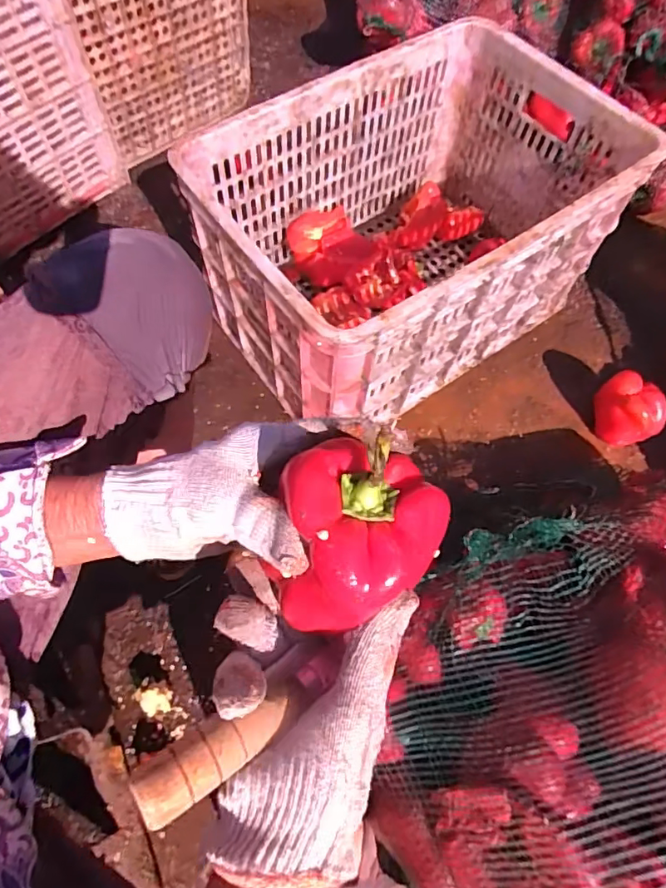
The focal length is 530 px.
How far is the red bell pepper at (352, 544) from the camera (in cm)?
26.2
